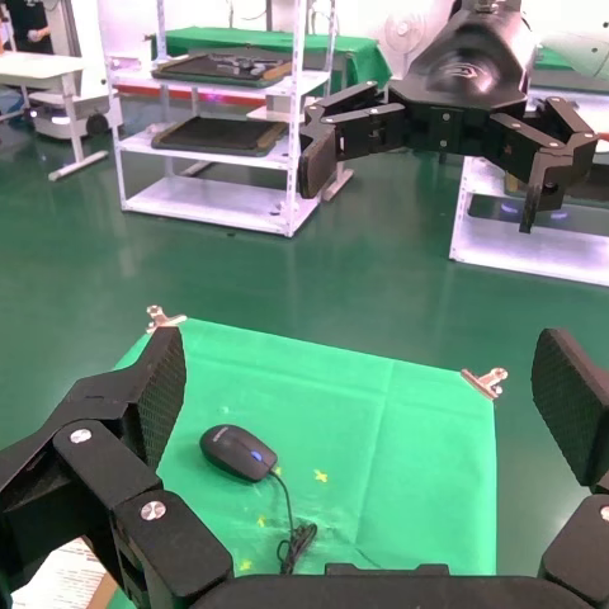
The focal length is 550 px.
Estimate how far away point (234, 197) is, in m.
2.925
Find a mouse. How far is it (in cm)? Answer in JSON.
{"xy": [235, 451], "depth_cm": 69.6}
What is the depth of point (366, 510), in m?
0.664
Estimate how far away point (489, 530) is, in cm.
64.9
